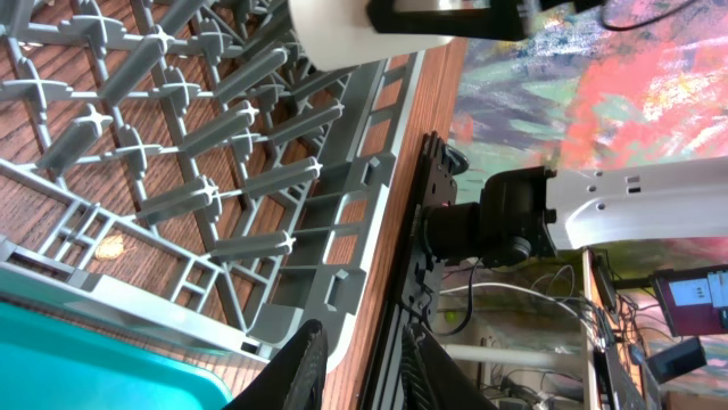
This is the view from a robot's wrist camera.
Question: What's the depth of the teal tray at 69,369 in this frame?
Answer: Approx. 19.8 centimetres

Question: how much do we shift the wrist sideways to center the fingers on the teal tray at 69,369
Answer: 15.9 centimetres to the left

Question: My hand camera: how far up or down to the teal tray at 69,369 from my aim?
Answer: 9.5 centimetres down

